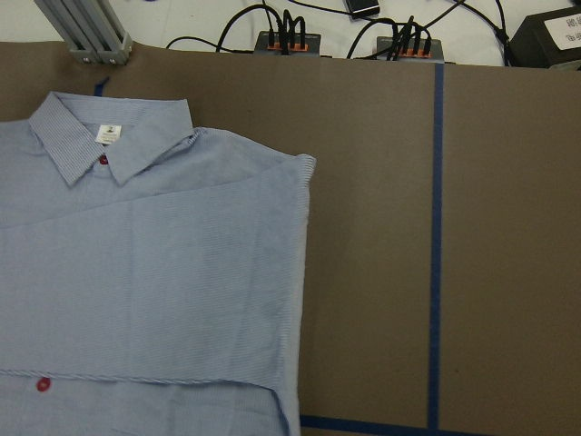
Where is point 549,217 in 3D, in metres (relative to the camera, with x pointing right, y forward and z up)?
(0.266, 0.432, -0.001)

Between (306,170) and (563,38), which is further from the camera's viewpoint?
(563,38)

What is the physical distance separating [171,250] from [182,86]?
200 mm

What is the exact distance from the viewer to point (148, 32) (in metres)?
0.660

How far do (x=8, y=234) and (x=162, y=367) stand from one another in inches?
8.87

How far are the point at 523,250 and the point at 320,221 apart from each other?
0.677ft

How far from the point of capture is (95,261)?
43.6 centimetres

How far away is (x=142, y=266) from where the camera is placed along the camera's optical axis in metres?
0.432

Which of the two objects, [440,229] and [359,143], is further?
[359,143]

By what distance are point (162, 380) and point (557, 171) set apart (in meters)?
0.456

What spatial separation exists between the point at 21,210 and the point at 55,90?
0.503 feet

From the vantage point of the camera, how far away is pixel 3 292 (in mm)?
429

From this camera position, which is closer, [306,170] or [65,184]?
[306,170]

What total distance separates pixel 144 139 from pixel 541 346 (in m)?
0.457

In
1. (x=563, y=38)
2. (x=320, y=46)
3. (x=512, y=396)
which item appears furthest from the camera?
(x=320, y=46)

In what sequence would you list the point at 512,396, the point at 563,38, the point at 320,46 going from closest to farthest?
the point at 512,396, the point at 563,38, the point at 320,46

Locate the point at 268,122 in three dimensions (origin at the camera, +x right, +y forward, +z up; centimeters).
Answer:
(-2.7, 48.0, 10.8)

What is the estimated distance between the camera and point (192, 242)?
1.437 ft

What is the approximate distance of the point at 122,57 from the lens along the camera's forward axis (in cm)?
49.7

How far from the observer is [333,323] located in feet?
1.337

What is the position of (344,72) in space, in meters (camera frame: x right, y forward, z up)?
(0.062, 0.497, 0.171)

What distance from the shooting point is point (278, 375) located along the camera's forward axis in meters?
0.380

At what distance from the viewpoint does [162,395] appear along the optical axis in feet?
1.282
